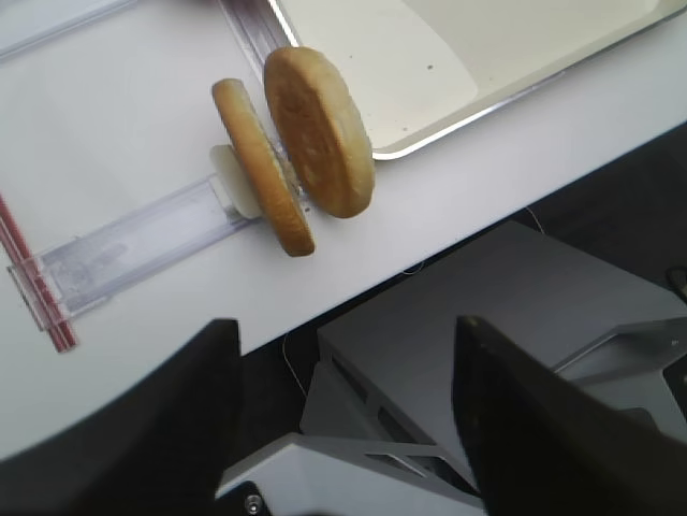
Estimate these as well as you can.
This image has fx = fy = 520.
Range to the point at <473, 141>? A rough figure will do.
about 33 centimetres

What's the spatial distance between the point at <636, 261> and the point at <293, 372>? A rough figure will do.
about 77 centimetres

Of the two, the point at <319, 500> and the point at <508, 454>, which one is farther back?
the point at <319, 500>

